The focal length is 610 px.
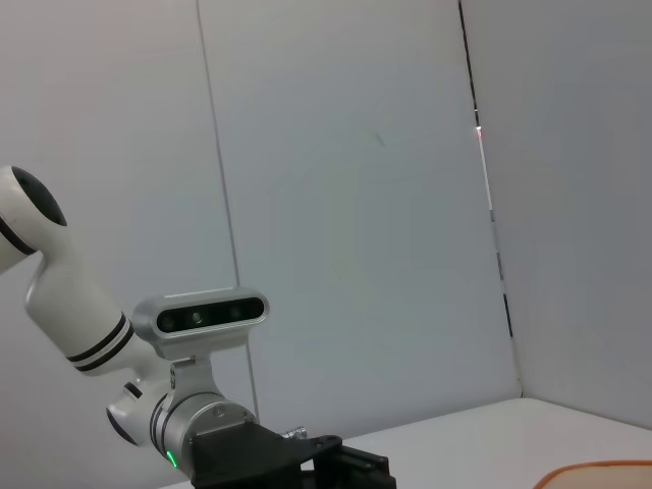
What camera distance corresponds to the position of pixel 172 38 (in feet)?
2.967

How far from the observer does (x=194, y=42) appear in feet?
2.991

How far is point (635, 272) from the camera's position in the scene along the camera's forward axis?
75.9 centimetres

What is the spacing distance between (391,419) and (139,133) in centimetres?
56.5

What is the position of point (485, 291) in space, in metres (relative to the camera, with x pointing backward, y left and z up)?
(-1.002, -0.247, -0.074)

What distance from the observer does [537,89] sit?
869 mm

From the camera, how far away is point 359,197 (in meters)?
0.958

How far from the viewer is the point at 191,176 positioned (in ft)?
2.938

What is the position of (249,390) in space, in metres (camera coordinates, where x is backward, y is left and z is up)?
(-0.898, 0.122, -0.210)

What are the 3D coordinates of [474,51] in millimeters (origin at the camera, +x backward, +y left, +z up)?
(-1002, -228, 314)

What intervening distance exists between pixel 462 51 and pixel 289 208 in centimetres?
39.0

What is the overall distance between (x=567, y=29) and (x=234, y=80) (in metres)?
0.466

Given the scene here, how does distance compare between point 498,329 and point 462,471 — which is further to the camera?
point 498,329

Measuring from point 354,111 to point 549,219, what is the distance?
1.099ft

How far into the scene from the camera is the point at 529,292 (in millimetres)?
952

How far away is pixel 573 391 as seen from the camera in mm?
890

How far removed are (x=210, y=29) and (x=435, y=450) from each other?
67.8cm

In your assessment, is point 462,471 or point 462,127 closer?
point 462,471

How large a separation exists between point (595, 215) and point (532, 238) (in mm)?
134

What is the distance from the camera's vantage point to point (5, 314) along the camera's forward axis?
81.8 centimetres
